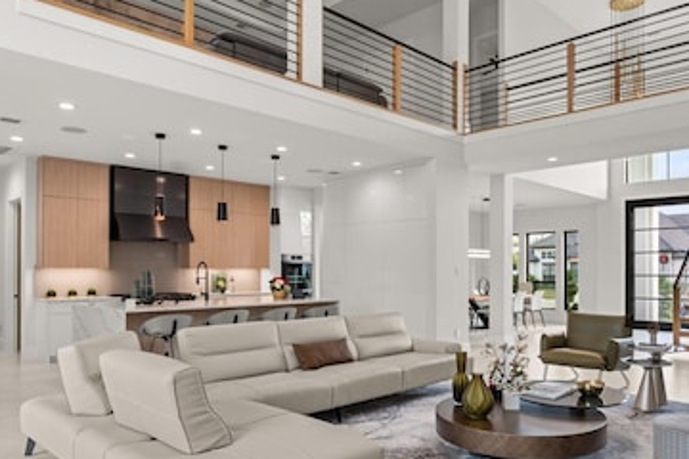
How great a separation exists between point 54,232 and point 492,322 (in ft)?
22.5

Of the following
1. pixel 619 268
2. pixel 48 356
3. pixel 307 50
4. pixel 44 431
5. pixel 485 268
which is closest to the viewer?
pixel 44 431

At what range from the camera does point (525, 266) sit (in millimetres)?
14312

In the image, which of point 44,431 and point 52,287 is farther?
point 52,287

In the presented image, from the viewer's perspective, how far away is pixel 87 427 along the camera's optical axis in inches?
125

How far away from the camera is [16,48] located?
4603mm

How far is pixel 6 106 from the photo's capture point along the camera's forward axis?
20.1ft

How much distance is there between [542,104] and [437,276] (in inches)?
125

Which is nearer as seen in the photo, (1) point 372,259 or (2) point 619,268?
(1) point 372,259

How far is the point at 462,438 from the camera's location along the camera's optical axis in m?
3.43

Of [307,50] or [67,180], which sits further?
[67,180]

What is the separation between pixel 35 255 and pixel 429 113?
6686 millimetres

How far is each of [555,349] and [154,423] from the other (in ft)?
15.2

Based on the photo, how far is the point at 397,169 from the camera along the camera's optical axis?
29.1ft

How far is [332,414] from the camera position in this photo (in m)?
4.92

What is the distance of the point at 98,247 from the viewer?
9166 millimetres

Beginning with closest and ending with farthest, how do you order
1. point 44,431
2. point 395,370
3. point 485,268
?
point 44,431 → point 395,370 → point 485,268

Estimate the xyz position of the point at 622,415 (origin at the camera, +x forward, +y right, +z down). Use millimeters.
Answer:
(4805, 2498, 1674)

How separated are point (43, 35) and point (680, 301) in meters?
9.59

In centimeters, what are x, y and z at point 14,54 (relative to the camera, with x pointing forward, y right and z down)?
(466, -254, -134)

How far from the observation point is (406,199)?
869cm

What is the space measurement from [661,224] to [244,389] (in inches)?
433

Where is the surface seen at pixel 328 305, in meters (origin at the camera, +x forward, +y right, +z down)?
(9.00, -0.24, 1.23)
